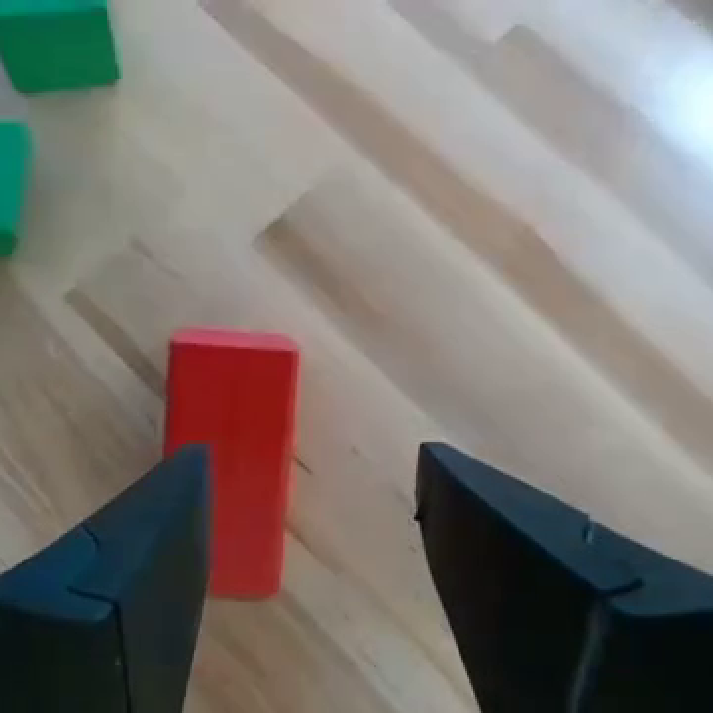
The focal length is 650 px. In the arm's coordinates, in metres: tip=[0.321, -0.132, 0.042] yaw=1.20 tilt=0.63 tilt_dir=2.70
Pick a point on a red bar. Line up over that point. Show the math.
Red bar: at (232, 454)
Spot straight below the gripper: (293, 490)
Offset right in the image ≈ -0.015 m
Offset up in the image ≈ 0.005 m
Image right, in the arm's axes = (cos(yaw), sin(yaw)) = (cos(1.20), sin(1.20)) = (0.362, 0.932)
Image up, in the arm's axes = (-sin(yaw), cos(yaw)) = (-0.932, 0.362)
Move = offset right × image right + offset up × image up = -0.015 × (0.362, 0.932) + 0.005 × (-0.932, 0.362) = (-0.010, -0.012) m
Target = tip + move = (0.321, -0.132) + (-0.010, -0.012) = (0.311, -0.144) m
Distance to move = √((-0.010)² + (-0.012)²) = 0.016 m
Already lined up (within 0.02 m)? 0.016 < 0.02, so yes
